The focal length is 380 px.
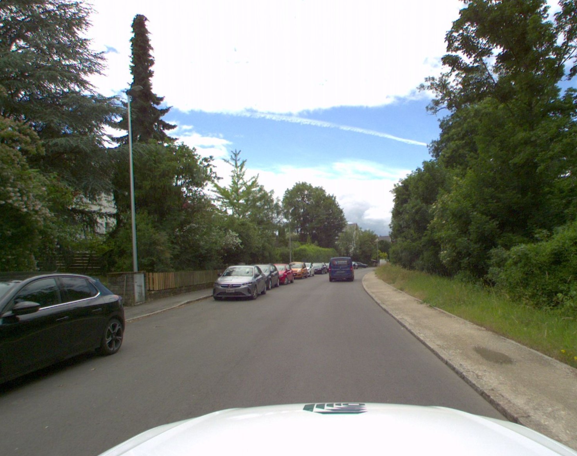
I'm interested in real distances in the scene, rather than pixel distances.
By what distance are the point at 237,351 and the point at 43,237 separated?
6635 millimetres

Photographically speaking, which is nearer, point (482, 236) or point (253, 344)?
point (253, 344)

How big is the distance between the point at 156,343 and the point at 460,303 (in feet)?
26.6

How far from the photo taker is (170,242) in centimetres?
1942

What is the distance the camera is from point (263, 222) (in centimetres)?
3825

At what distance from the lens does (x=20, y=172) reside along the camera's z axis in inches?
348

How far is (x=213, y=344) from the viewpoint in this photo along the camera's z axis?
7220 mm

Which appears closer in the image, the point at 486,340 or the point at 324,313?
the point at 486,340

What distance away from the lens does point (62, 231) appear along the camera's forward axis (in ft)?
33.9

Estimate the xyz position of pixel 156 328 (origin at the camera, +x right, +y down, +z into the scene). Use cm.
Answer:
(-315, 242, 937)

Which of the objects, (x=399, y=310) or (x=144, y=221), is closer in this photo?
(x=399, y=310)

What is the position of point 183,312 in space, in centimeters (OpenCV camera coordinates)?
(-326, 268, 1226)

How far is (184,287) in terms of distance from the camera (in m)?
18.6

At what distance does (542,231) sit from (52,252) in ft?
51.5

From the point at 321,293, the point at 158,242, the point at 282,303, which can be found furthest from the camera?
the point at 321,293

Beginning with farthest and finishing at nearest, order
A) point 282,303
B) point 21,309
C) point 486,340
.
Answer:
point 282,303
point 486,340
point 21,309

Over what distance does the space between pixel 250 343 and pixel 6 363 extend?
363 centimetres

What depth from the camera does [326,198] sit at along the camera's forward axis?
7615cm

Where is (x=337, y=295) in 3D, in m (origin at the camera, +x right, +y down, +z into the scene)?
(2.32, 3.07, 17.08)

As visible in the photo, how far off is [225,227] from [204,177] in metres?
8.56

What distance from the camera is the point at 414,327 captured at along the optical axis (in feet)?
25.7

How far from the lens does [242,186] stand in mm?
44736

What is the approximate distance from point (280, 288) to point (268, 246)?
13543mm
